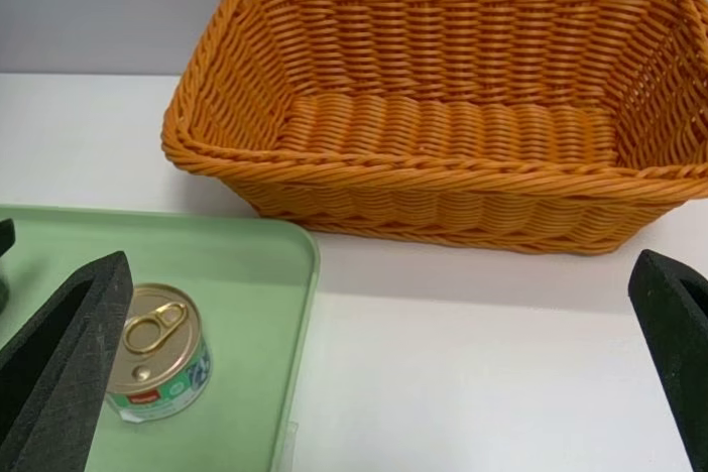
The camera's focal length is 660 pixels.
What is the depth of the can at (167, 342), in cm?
34.0
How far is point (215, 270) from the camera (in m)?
0.400
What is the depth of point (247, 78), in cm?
43.1
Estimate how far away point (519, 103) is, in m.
0.453
